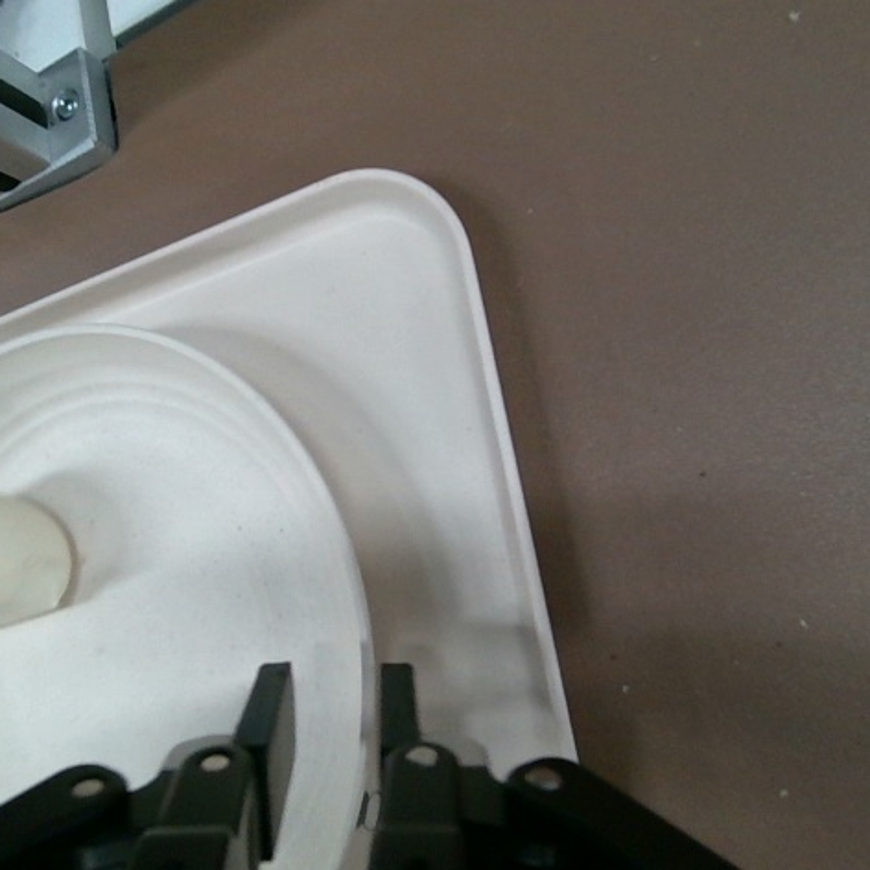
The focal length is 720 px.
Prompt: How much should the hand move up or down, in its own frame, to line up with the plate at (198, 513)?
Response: Move the gripper 3.4 cm up.

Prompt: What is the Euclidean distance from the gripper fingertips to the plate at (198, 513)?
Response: Distance is 7.4 cm.

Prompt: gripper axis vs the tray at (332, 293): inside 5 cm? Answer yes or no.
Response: No.

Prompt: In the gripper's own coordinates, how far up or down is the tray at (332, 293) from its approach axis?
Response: It's 9.7 cm up.

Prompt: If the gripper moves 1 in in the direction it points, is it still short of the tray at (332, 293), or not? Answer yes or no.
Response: Yes.

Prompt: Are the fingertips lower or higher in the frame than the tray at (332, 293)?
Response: The fingertips are lower in the frame.

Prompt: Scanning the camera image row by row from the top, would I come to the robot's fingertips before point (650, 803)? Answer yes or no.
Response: Yes.

